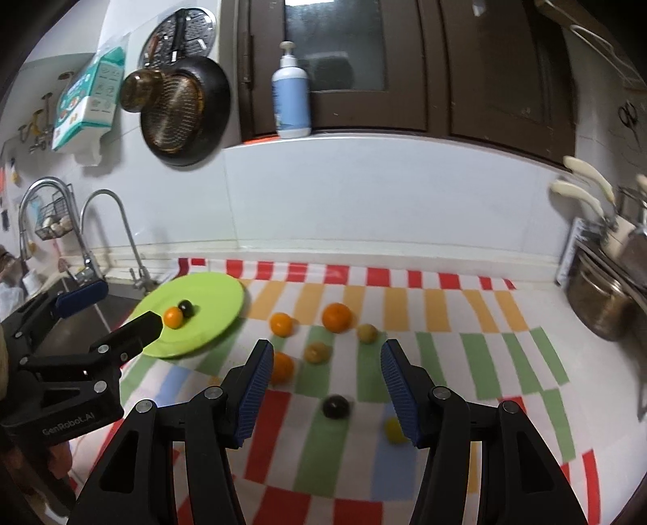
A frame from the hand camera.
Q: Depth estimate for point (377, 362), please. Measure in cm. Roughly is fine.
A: roughly 29 cm
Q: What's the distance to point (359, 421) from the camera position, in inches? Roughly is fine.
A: roughly 9 in
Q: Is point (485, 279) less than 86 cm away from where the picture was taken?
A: yep
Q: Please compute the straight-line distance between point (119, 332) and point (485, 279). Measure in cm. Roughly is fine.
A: roughly 52 cm
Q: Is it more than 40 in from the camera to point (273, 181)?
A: nope
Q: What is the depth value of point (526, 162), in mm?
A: roughly 308 mm
